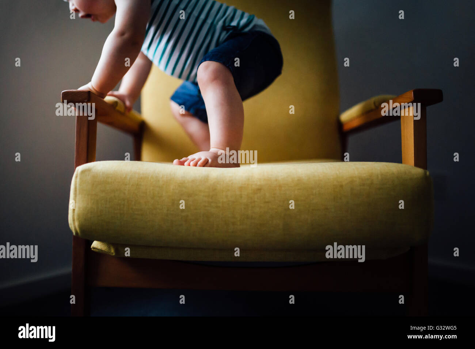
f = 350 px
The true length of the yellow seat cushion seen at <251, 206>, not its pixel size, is 0.496 m.
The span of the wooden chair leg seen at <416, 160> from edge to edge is 0.038 m.
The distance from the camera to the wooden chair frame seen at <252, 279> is 0.561 m.
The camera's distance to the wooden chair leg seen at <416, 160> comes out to 0.555 m.
